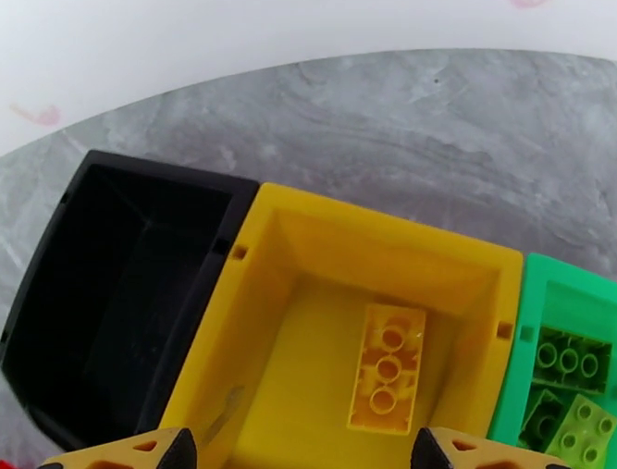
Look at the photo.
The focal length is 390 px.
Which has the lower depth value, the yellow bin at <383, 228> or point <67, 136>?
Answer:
The yellow bin at <383, 228>.
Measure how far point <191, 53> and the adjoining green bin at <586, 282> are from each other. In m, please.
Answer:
0.325 metres.
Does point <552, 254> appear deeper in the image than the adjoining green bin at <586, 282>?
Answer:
Yes.
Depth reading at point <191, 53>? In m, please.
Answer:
0.297 metres.
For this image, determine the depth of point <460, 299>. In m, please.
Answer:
0.182 metres.
